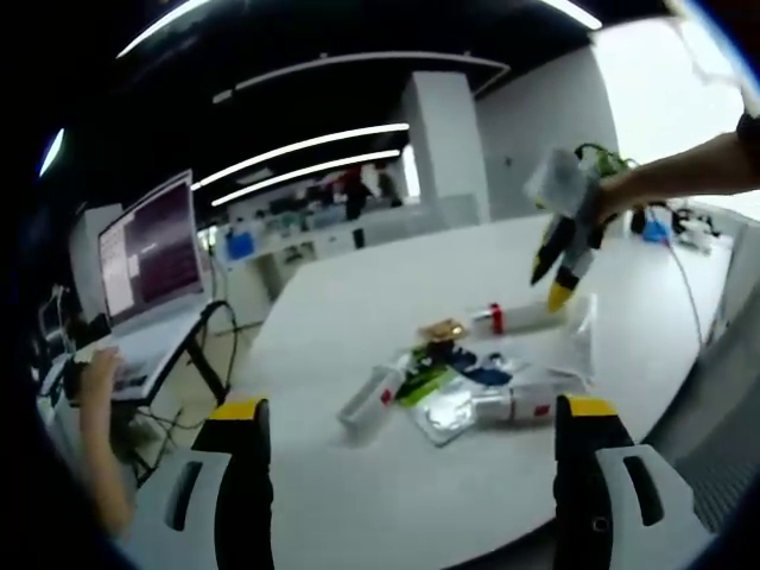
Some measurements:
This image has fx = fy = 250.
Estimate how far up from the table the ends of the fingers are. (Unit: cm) 12.1 centimetres
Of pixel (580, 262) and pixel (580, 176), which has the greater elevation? pixel (580, 176)
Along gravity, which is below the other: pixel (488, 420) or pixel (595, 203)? pixel (488, 420)
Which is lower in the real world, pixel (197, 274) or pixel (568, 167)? pixel (197, 274)
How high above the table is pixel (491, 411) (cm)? 2.1 centimetres
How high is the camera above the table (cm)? 21.3 centimetres
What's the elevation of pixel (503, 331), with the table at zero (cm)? 0.0 centimetres
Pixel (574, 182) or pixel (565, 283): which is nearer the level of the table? pixel (565, 283)
